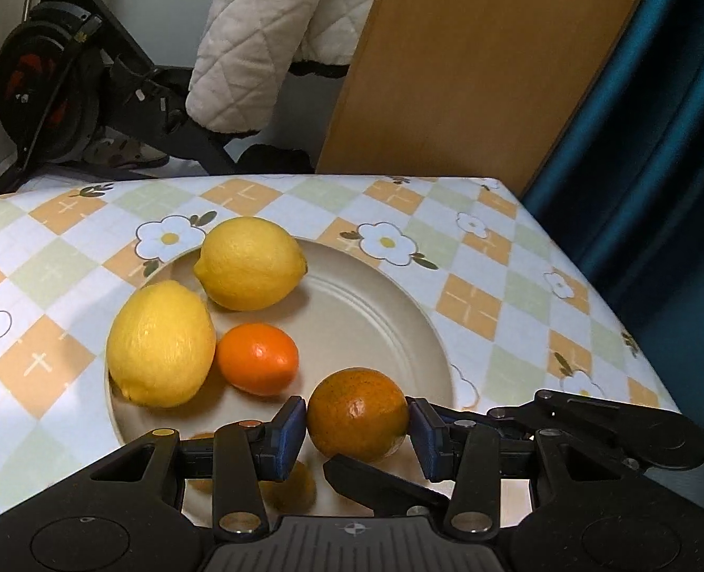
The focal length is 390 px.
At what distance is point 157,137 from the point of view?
0.867 metres

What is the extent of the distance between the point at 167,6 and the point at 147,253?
109.2 cm

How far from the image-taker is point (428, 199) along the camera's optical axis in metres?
0.424

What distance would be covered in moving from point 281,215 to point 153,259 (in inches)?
4.61

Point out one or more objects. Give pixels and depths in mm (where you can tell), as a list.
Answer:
- wooden board [471, 63]: 441 mm
- small brown fruit [289, 484]
- small bright orange [257, 358]: 191 mm
- blue curtain [681, 168]
- beige plate [365, 316]: 269 mm

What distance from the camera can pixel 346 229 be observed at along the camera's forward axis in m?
0.342

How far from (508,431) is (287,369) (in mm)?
111

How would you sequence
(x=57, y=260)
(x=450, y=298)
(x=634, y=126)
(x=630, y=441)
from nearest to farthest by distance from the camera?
(x=630, y=441), (x=57, y=260), (x=450, y=298), (x=634, y=126)

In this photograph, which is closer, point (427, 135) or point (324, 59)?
point (427, 135)

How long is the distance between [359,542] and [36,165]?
4.541 feet

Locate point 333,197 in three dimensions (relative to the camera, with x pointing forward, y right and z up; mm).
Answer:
(373, -18, 85)

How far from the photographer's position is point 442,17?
401mm

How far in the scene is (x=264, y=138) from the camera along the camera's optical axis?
3.824 feet

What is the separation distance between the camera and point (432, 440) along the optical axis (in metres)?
0.111

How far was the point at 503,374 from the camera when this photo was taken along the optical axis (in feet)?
0.918

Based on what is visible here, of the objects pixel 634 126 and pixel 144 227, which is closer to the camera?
pixel 144 227

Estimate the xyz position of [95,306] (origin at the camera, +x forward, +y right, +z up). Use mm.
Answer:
(217, -167, -11)

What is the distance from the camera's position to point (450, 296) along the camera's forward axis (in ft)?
1.055
